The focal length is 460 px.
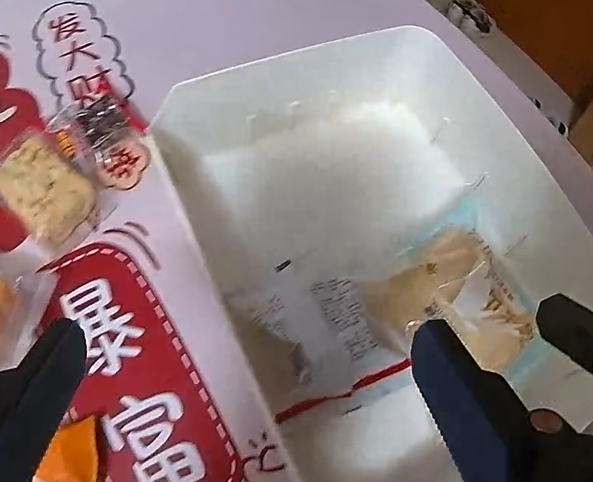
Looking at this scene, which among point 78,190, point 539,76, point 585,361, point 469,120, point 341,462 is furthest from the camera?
point 539,76

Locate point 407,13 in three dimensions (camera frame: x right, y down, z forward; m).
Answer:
(0.139, -0.264, 0.486)

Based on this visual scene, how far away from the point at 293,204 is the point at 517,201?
176 millimetres

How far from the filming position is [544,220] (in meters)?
0.30

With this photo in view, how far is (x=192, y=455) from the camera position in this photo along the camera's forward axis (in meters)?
0.27

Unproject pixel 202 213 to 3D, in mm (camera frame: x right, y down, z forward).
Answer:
(-70, -20, 336)

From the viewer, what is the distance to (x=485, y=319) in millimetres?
292

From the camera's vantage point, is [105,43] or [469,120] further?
[105,43]

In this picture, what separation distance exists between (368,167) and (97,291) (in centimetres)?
23.5

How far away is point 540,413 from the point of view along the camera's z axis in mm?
79

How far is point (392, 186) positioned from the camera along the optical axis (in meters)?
0.37

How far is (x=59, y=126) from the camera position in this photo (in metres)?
0.35

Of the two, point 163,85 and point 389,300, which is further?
point 163,85

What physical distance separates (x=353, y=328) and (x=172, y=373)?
12.4 centimetres

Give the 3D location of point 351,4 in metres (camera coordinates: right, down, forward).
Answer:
(0.070, -0.273, 0.481)

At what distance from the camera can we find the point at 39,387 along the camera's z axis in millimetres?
83

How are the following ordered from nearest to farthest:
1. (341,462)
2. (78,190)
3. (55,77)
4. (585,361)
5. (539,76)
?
1. (585,361)
2. (341,462)
3. (78,190)
4. (55,77)
5. (539,76)

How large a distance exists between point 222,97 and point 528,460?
296mm

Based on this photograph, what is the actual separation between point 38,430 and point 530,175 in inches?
12.89

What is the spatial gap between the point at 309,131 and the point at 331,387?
21.7 centimetres

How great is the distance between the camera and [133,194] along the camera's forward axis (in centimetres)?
34.4

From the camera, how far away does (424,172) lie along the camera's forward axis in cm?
38.2
